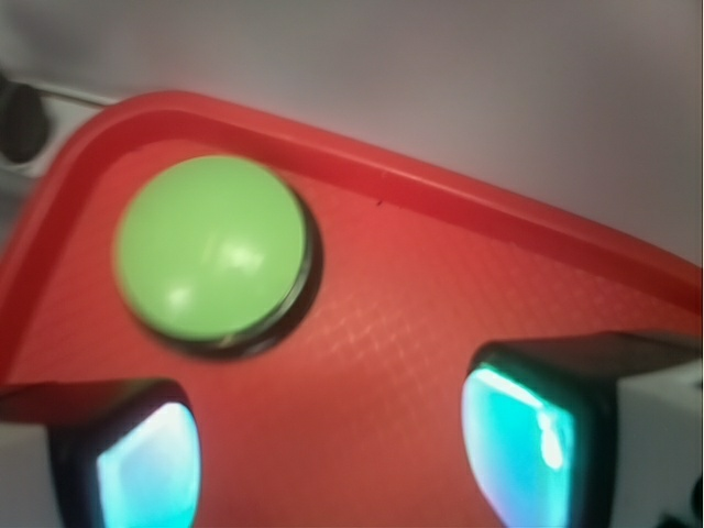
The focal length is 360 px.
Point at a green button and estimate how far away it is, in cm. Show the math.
Position in the image: (211, 242)
Endpoints: (116, 248), (306, 248)
Size in pixels = 306 - 116 = 190 px
True size ~ 7.0 cm
Depth = focal length * true size / size in pixels = 360 * 7.0 / 190 = 13.3 cm
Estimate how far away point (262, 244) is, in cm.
13.0
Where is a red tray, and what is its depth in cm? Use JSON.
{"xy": [328, 429], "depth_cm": 14.9}
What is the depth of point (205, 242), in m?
0.129
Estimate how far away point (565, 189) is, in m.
0.154
